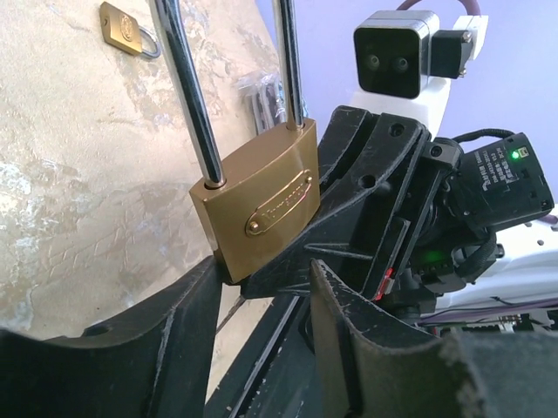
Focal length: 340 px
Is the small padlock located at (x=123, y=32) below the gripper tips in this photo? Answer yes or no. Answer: no
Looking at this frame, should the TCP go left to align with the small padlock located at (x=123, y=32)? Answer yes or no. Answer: yes
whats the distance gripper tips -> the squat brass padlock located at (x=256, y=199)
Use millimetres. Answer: ~42 millimetres
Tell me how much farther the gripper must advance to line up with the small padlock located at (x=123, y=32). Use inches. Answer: ~9.2 inches
